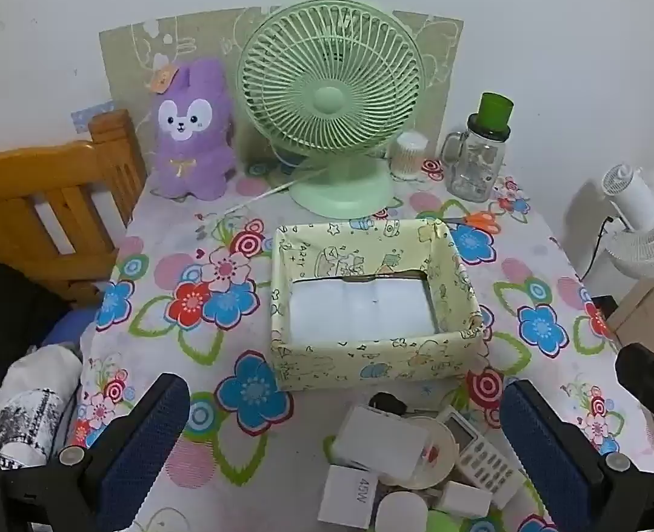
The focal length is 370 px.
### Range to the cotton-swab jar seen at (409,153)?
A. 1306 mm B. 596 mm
B

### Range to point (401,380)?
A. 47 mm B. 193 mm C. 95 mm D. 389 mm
D

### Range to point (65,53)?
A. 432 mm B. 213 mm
A

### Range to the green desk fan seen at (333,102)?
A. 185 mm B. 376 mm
B

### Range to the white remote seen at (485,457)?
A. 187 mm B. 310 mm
B

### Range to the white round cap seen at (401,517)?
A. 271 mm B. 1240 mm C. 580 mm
A

